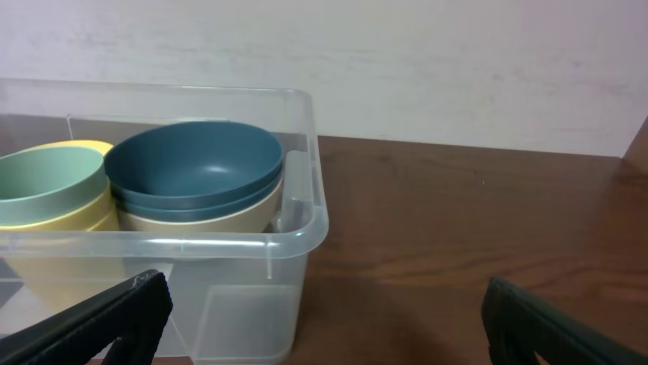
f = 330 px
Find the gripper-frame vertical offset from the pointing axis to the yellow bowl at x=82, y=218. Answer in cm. 4.3 centimetres down.
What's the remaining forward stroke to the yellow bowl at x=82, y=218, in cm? 11.7 centimetres.
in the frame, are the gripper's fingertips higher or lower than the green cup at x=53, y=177 Lower.
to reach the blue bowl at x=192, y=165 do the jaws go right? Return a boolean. False
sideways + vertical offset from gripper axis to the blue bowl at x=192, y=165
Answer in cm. 15.0 centimetres left and 7.0 centimetres down.
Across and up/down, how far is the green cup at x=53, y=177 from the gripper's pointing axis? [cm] 20.1 centimetres left and 2.7 centimetres down.
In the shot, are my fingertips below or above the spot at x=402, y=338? Above.
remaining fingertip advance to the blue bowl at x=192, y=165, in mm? 278 millimetres.
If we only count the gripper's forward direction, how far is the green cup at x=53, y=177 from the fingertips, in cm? 14.9 centimetres.
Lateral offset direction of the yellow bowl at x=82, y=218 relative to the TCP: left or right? Left.
